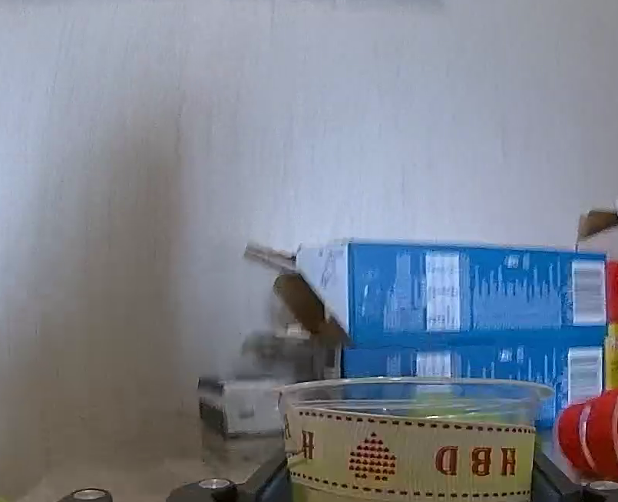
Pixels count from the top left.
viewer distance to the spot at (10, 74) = 0.82 m
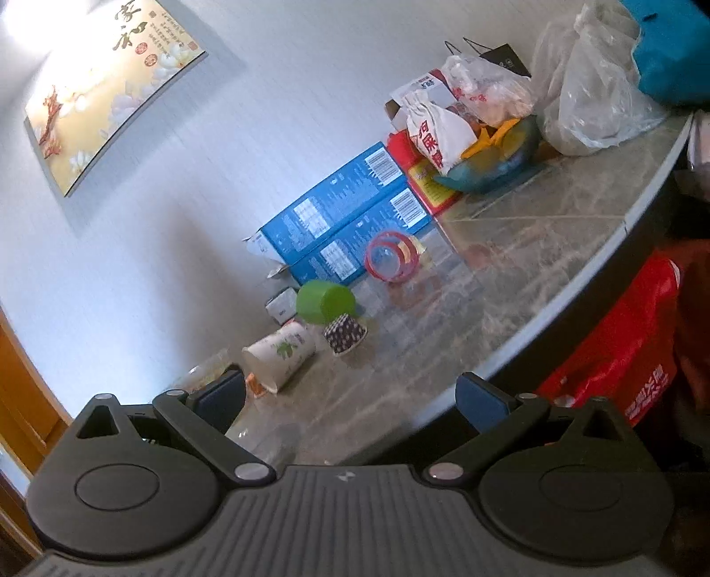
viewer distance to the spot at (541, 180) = 0.41 m
